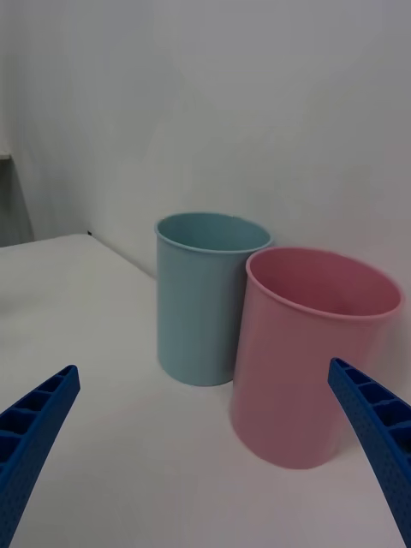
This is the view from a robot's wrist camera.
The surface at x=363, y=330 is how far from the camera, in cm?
~30.1 cm
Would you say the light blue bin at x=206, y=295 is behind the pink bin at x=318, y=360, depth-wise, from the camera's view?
yes
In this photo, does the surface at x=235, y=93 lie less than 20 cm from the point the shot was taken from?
no
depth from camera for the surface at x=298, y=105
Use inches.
~17.1 in
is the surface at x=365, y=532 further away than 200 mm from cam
yes
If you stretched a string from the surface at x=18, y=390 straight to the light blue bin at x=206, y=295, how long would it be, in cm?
~29.8 cm
